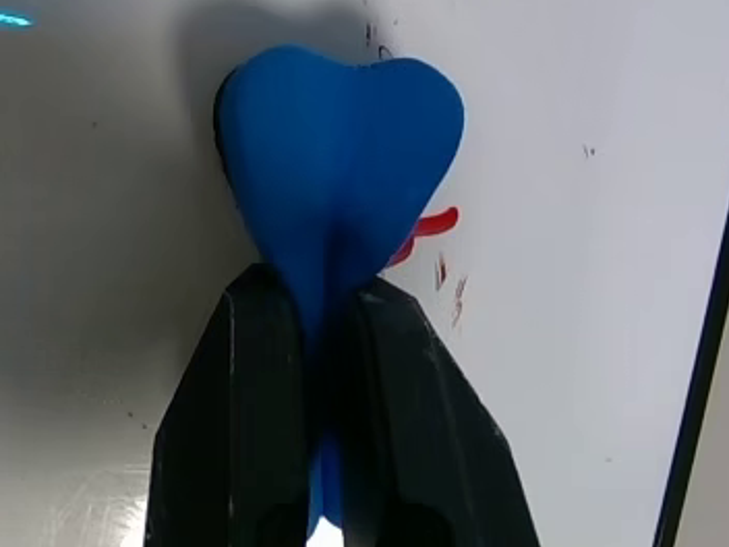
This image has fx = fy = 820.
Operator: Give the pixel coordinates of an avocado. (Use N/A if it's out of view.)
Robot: N/A
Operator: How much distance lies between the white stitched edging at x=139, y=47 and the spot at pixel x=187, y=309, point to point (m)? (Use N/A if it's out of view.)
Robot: N/A
